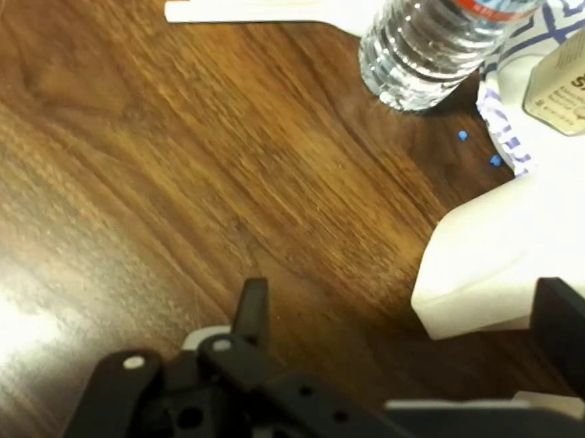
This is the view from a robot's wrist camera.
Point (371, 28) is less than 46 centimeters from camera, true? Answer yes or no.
yes
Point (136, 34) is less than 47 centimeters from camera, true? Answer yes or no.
yes
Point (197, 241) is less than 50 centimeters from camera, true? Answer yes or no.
yes
